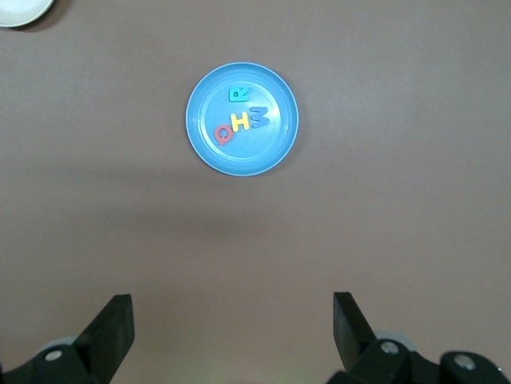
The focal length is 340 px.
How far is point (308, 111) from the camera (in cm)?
61.7
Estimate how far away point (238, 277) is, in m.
0.663
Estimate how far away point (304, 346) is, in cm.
67.5
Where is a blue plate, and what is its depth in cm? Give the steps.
Pixel: (241, 112)
Opposite edges: (186, 119), (298, 119)
Size in the image = 298 − 186 = 112 px
Real size ≈ 19.8 cm
Distance = focal length × real size ÷ size in the image = 340 × 19.8 ÷ 112 = 60.1 cm
